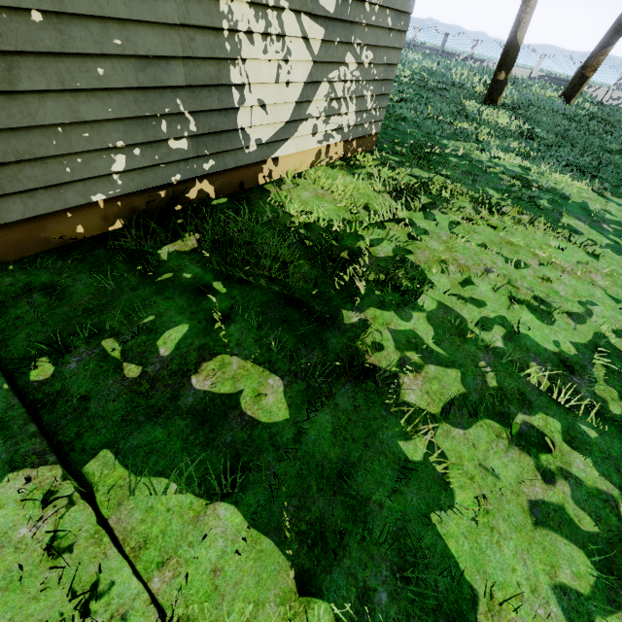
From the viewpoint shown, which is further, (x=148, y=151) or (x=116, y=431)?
(x=148, y=151)

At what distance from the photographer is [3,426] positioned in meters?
1.98

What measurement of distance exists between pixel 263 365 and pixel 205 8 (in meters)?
3.67

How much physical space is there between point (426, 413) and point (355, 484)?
86 centimetres

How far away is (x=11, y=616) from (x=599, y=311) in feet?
19.2

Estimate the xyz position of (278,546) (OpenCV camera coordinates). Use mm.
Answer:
(-187, 1355, 1788)

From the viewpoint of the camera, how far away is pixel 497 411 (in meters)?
2.67

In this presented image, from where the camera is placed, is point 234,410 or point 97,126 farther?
point 97,126

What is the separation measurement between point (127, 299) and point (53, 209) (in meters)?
1.23

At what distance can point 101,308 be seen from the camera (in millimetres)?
2814

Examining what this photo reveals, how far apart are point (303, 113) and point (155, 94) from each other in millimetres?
2513

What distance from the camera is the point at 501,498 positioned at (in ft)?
7.11

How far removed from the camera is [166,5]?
292 cm

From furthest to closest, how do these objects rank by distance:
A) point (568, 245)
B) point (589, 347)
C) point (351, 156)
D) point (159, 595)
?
point (351, 156), point (568, 245), point (589, 347), point (159, 595)

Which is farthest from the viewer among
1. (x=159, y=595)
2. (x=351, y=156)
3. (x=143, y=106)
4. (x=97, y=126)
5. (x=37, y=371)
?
(x=351, y=156)

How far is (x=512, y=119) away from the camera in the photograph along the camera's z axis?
1254 centimetres

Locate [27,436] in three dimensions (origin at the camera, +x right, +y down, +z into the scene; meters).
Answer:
(-1.78, 0.79, 1.96)

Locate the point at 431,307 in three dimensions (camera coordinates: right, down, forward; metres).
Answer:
(1.38, -0.04, 3.54)

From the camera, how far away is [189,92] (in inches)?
138

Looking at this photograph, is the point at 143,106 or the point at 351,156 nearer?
the point at 143,106

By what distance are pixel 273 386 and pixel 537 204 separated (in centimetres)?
697

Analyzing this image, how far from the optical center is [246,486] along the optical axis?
6.50 ft

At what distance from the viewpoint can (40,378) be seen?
227cm
